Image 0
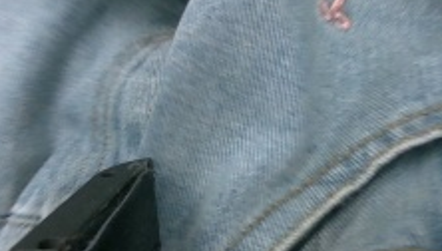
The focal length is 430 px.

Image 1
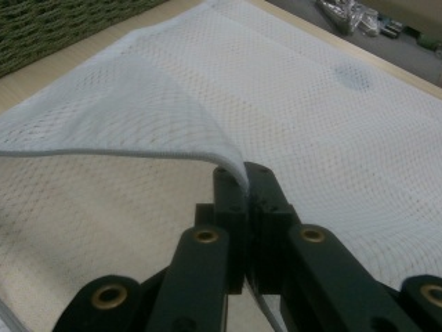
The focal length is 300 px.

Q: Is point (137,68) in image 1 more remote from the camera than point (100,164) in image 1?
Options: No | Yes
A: Yes
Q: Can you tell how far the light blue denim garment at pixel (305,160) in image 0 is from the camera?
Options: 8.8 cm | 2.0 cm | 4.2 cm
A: 8.8 cm
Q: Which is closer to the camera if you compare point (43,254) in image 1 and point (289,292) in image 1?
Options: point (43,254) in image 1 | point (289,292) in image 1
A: point (289,292) in image 1
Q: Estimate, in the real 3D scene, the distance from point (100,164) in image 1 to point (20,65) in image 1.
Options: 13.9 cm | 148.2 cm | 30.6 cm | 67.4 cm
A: 13.9 cm
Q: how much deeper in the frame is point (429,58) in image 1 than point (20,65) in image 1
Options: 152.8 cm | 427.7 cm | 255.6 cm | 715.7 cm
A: 152.8 cm
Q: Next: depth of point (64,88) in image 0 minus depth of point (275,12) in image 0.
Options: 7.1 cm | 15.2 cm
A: 7.1 cm
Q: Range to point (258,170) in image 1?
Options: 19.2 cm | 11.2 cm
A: 11.2 cm
